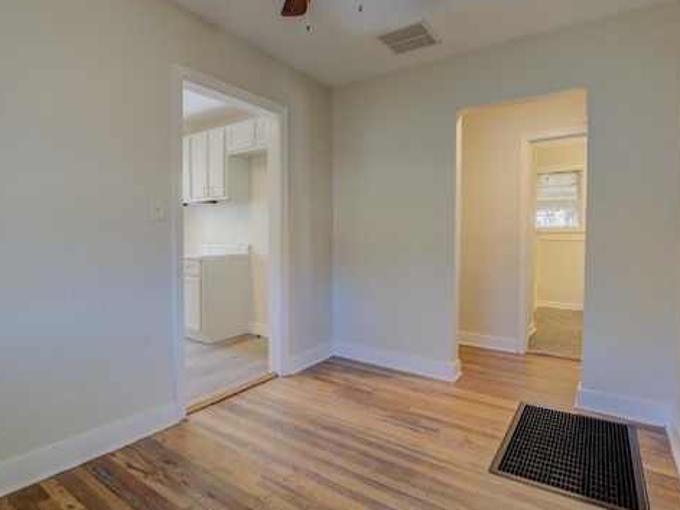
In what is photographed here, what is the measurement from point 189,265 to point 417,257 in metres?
2.35

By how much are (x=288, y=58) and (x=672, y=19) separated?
2.43 m

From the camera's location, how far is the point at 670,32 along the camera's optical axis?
2.19 metres

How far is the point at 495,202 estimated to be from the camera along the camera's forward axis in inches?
147

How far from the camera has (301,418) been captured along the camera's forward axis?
2419mm

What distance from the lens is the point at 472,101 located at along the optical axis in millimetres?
2850

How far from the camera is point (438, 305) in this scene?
3078 millimetres

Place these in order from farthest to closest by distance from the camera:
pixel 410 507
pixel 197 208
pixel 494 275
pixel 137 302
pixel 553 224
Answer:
1. pixel 553 224
2. pixel 197 208
3. pixel 494 275
4. pixel 137 302
5. pixel 410 507

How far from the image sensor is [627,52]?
7.59 feet

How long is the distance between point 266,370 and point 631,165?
9.68ft

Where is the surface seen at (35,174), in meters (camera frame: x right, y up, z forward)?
(-1.39, 0.37, 1.76)

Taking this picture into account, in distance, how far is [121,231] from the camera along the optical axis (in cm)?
207

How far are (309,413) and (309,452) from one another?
17.4 inches

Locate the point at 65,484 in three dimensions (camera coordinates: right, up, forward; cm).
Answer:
(-125, -104, 177)

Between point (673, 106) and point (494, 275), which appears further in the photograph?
point (494, 275)

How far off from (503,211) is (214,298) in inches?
119

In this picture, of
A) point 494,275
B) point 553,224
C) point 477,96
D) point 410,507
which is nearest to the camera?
point 410,507

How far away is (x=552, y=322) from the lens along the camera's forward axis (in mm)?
4872

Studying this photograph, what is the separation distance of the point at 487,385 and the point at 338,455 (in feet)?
4.67

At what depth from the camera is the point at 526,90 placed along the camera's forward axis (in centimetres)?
264

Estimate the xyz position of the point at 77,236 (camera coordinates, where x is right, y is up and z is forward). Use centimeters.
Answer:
(-129, 9, 190)

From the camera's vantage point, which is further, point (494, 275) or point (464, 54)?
point (494, 275)

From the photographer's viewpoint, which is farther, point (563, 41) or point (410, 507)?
point (563, 41)
